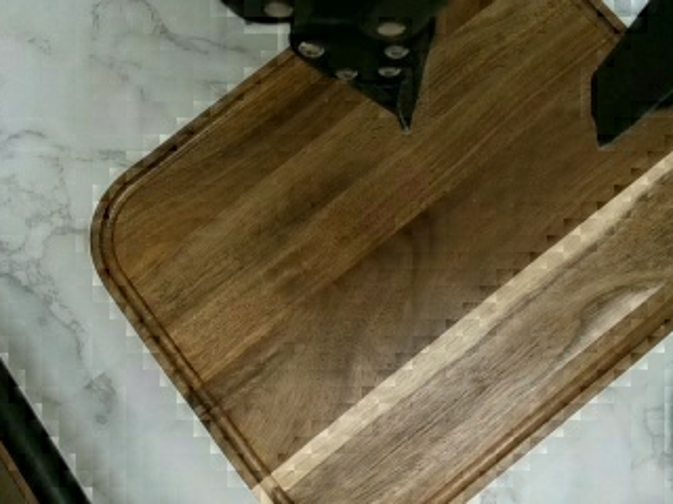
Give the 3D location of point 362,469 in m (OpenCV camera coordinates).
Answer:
(0.017, 0.138, 0.413)

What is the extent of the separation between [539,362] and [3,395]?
31.9cm

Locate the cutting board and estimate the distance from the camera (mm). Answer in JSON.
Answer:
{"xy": [430, 274], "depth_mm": 429}

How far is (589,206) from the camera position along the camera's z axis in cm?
42.6

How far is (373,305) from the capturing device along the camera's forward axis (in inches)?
16.87

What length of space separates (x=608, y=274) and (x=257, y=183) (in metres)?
0.244

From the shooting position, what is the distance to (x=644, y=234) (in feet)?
1.382

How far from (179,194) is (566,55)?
0.939 feet

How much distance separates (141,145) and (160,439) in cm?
20.5

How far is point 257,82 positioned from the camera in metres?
0.467

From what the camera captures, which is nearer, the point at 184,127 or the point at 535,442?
the point at 535,442

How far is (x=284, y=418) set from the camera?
422 mm

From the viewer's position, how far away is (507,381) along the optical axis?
1.359 feet

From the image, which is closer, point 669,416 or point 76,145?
point 669,416

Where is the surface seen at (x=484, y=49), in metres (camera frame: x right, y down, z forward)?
(0.105, -0.144, 0.452)

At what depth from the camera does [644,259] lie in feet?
1.375

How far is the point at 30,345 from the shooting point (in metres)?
0.462
